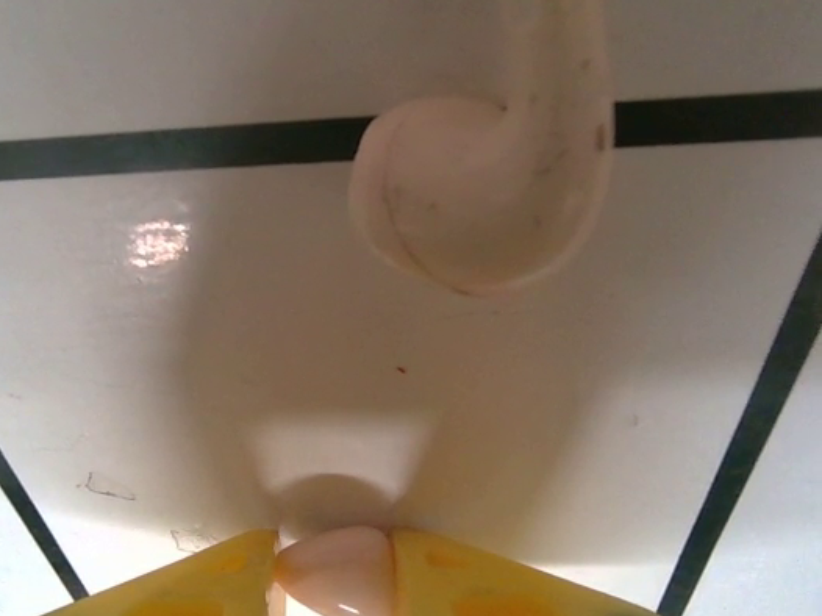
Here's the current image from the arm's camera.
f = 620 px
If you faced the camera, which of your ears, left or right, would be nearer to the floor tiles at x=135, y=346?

right

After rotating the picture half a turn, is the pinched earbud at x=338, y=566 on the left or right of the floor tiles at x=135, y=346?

left

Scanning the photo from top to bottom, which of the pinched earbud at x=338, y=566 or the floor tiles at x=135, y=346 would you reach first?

the floor tiles

